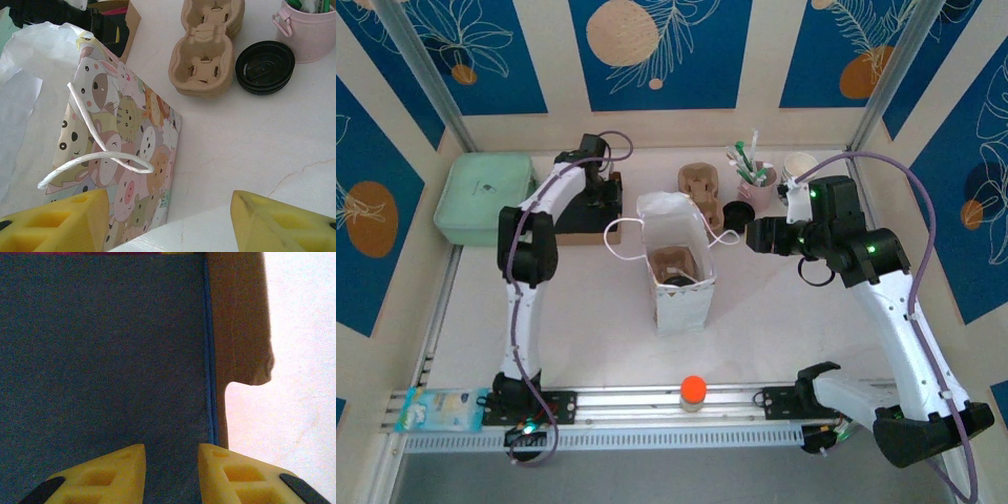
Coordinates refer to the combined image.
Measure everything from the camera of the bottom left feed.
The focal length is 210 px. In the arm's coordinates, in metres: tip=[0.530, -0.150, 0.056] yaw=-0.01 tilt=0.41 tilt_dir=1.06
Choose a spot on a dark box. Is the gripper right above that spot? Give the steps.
Dark box: at (99, 346)
Going straight down, the gripper lands at: (165, 440)
Offset right in the image ≈ -0.030 m
Offset up in the image ≈ 0.049 m
Image right, in the arm's axes = (cos(yaw), sin(yaw)) = (cos(-0.01), sin(-0.01)) = (1.000, -0.010)
Image up, in the arm's axes = (-sin(yaw), cos(yaw)) = (0.010, 1.000)
Move = offset right · image right + offset up · image up = -0.030 · (1.000, -0.010) + 0.049 · (0.010, 1.000) = (-0.030, 0.049) m
Goal = tip + move = (0.530, -0.150) + (-0.030, 0.049) = (0.500, -0.101) m
Distance to move = √((-0.030)² + 0.049²) = 0.057 m
Lined up (within 0.02 m)? 0.057 ≥ 0.02, so no
